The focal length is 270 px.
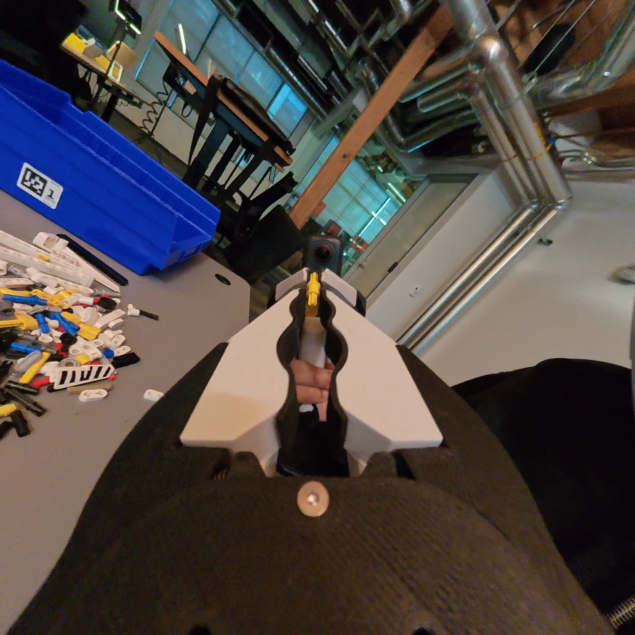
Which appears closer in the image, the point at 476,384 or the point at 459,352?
the point at 476,384

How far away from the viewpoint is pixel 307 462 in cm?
28.2

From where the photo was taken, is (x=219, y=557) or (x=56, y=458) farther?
(x=56, y=458)

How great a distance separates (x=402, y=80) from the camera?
7.781 ft

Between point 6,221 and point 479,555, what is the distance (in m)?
0.439

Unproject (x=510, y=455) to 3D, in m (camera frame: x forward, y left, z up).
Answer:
(0.245, -0.178, -0.127)

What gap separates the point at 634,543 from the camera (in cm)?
17.6

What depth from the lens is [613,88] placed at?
1.816 metres

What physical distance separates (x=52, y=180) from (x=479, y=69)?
2.719 metres

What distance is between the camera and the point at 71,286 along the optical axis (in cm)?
25.2

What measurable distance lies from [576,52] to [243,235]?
314.5 cm

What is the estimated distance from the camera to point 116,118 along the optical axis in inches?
168.32

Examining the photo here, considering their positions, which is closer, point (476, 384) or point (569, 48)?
point (476, 384)

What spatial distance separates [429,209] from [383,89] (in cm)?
147.1

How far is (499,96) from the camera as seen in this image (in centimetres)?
197.8

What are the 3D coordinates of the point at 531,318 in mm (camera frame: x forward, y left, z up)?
(2315, -1858, -10)

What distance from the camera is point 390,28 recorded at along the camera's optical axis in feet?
7.574

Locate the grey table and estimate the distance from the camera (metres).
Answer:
(192,309), 0.377 metres

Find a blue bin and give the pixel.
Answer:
(103, 192)

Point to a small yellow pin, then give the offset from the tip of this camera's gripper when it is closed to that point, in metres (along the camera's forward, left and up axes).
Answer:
[312,292], offset (-0.010, 0.003, -0.001)
